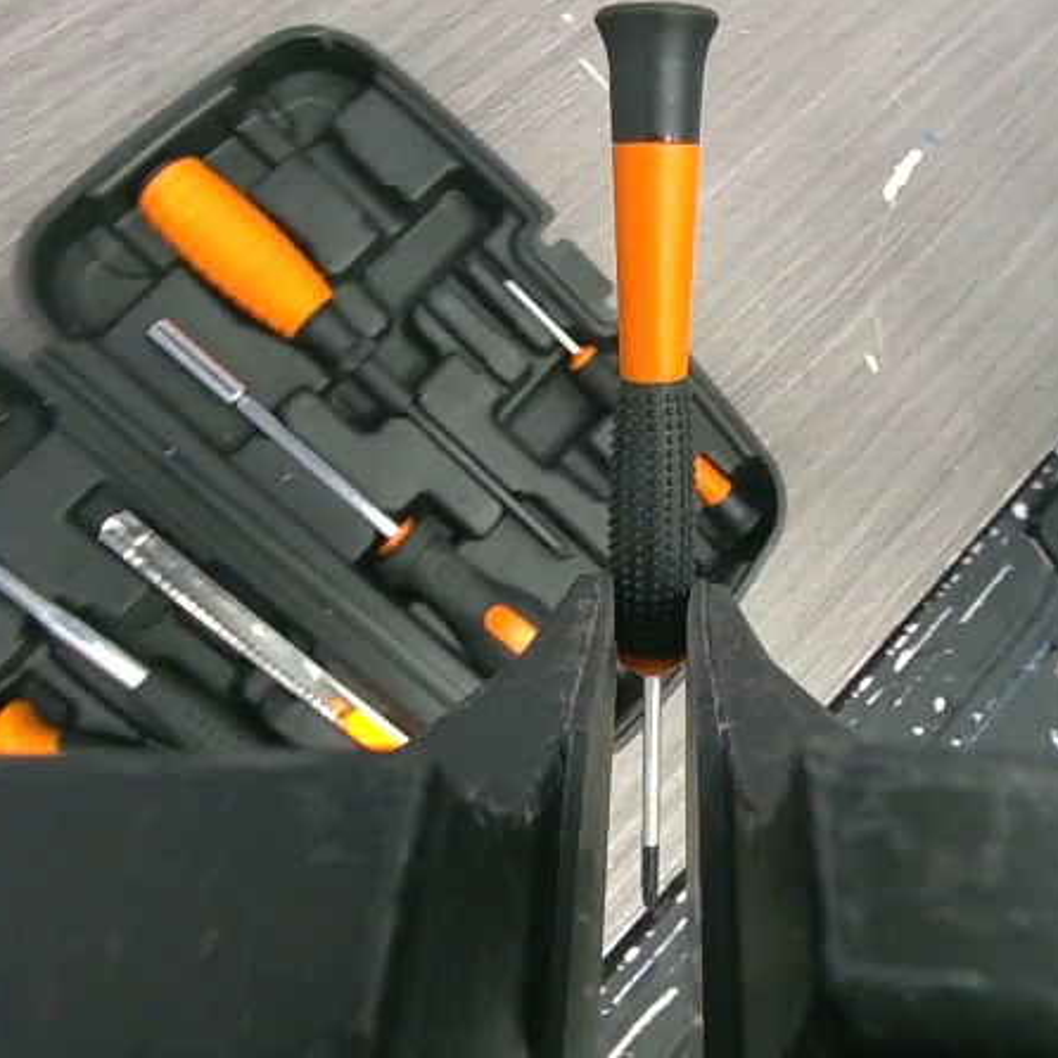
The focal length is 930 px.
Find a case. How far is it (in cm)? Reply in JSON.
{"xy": [421, 226], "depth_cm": 33.9}
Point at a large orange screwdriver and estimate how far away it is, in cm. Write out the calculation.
Location: (205, 217)
Edge pixels: (155, 174), (551, 531)
Apparent size = √((551 − 155)² + (531 − 174)²) = 533 px
Actual size ≈ 17.3 cm
Distance = focal length × actual size / apparent size = 930 × 17.3 / 533 = 30.2 cm
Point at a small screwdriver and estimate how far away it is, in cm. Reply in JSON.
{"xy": [594, 371], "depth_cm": 34.5}
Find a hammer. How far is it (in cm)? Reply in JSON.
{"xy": [183, 715], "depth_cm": 29.1}
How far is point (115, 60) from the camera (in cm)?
31.3
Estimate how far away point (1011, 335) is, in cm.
45.2
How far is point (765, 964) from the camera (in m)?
0.057
